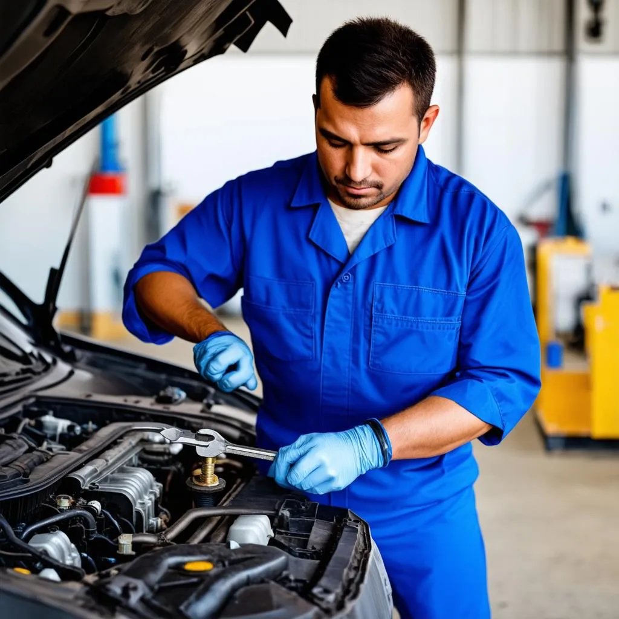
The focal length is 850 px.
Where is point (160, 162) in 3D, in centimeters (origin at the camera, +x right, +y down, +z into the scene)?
(-142, -140, 812)

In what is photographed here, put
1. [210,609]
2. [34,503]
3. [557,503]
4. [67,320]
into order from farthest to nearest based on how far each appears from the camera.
[67,320] > [557,503] > [34,503] > [210,609]

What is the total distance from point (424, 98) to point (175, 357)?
4.98 meters

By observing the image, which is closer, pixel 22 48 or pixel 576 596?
pixel 22 48

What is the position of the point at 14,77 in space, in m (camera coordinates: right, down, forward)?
(-0.47, -0.37, 1.35)

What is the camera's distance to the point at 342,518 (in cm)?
160

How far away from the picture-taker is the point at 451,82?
313 inches

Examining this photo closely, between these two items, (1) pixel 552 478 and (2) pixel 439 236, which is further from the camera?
(1) pixel 552 478

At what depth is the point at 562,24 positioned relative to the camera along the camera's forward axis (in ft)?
25.4

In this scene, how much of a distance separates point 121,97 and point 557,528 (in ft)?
8.87

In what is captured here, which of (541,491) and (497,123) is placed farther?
(497,123)

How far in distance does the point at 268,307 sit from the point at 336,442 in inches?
15.7

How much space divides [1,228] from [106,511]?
617cm

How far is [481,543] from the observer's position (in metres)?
1.91

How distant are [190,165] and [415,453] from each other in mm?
6803

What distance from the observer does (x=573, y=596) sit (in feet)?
10.1

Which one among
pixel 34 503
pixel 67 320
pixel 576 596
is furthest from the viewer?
pixel 67 320

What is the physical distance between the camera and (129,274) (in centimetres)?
205

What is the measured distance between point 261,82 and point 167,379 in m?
5.97

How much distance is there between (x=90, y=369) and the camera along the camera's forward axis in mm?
2510

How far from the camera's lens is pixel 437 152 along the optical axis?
26.3 feet

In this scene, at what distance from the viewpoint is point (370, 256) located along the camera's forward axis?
180 cm

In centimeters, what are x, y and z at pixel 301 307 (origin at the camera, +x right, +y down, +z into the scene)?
(-2, 0, 184)
